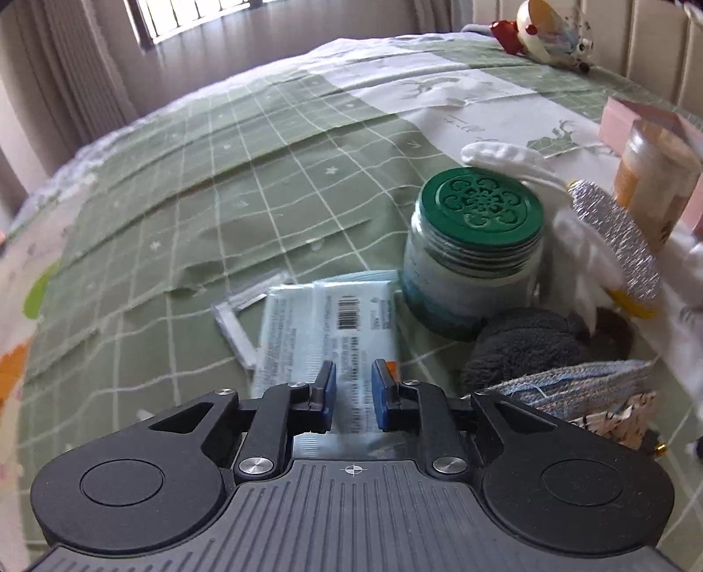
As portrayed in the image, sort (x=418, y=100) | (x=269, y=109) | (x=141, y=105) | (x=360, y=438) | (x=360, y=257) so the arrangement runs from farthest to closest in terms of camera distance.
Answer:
(x=141, y=105) > (x=269, y=109) > (x=418, y=100) > (x=360, y=257) > (x=360, y=438)

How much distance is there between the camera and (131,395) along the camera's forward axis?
7.02 inches

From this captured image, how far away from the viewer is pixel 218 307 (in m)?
0.23

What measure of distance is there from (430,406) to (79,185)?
820mm

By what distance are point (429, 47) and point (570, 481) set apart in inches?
40.42

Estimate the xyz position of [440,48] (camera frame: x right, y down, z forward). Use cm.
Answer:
(24.7, -68.2, 72.0)

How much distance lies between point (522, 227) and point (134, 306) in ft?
0.92

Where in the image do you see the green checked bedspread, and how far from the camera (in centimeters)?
(184, 185), 37.7 centimeters

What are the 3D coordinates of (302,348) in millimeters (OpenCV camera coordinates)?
(-29, 33, 183)

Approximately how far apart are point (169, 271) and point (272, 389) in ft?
0.70

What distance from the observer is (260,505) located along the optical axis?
49 millimetres

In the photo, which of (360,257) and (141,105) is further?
(141,105)

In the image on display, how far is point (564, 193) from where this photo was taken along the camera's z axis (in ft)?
0.46

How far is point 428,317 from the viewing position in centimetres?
18.4

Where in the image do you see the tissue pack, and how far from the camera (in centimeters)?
[327,325], 19.0 centimeters

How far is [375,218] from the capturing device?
0.27 meters

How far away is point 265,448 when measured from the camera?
6.6cm

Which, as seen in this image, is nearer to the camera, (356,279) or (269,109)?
(356,279)

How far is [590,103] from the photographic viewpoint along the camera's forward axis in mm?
419

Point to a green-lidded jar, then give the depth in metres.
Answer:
(476, 246), 0.139 metres
